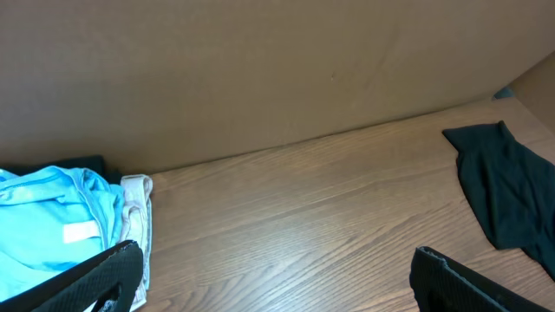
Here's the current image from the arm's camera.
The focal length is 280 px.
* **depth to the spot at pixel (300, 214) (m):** 0.599
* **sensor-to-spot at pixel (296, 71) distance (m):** 0.464
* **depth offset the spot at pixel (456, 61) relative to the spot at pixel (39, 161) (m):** 0.162
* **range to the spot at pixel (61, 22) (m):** 0.281
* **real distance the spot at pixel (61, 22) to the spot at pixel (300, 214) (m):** 0.488
